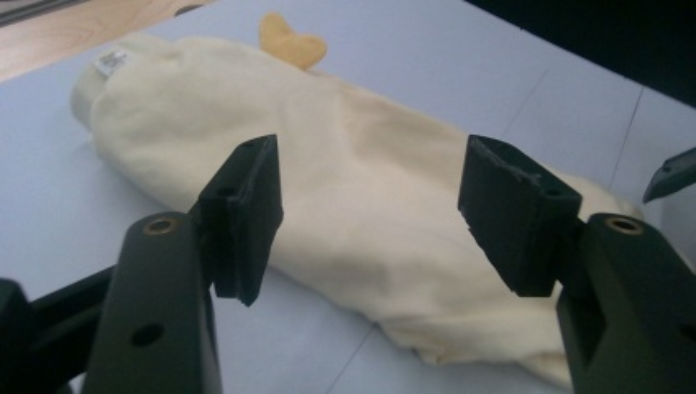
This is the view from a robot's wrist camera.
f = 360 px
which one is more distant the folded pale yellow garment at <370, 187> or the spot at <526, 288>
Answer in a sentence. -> The folded pale yellow garment at <370, 187> is deeper.
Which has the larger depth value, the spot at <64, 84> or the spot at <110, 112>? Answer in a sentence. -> The spot at <64, 84> is the more distant one.
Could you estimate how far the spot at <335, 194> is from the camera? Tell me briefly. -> Approximately 8.0 inches.
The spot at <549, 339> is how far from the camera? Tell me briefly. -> Depth: 6.2 inches.
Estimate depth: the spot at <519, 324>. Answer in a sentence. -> The depth is 6.2 inches.
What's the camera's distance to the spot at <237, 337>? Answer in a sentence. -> The camera is 7.0 inches from the spot at <237, 337>.
